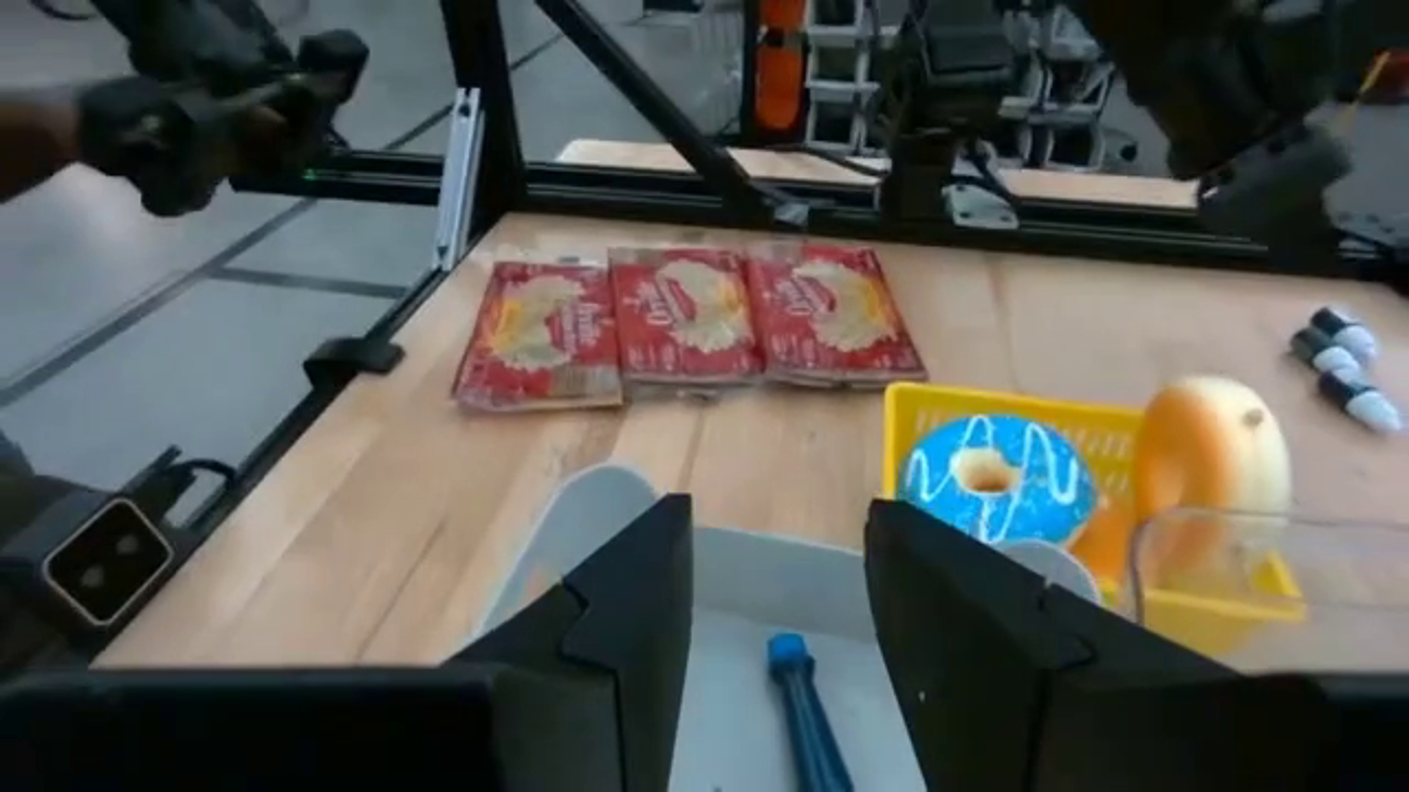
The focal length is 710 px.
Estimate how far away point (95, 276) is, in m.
2.125
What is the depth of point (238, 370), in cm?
177.3
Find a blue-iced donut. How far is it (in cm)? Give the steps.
Location: (996, 471)
Opposite edges: (923, 438), (1086, 519)
Apparent span = sqrt((1086 - 923)^2 + (519 - 438)^2) = 182 px
True span: about 7.6 cm
Distance from the camera = focal length * true span / apparent span = 710 * 7.6 / 182 = 29.6 cm
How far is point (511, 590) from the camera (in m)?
0.242
